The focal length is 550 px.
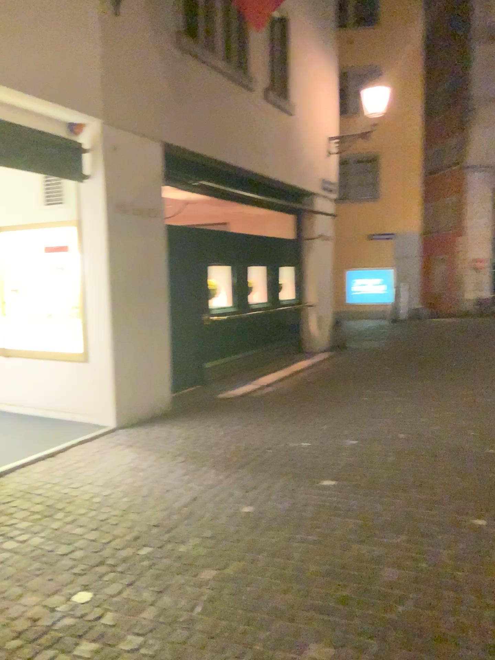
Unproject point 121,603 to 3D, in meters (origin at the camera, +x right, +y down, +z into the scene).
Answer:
(-0.62, 1.38, 2.69)

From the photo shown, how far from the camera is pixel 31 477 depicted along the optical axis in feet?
14.3

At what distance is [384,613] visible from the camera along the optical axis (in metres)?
2.47

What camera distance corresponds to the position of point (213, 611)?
257 centimetres

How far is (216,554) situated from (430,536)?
124cm

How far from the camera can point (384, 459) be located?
14.7ft

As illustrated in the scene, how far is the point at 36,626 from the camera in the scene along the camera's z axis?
257 centimetres

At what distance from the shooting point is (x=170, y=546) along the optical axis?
10.7ft

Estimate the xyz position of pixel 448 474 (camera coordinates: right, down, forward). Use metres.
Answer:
(1.51, 1.13, 4.09)

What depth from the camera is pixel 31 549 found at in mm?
3264

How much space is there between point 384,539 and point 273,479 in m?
1.21

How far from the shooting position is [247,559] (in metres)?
3.03

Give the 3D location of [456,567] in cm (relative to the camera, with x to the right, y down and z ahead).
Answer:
(109, 127, 284)

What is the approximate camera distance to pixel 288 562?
2.96 meters
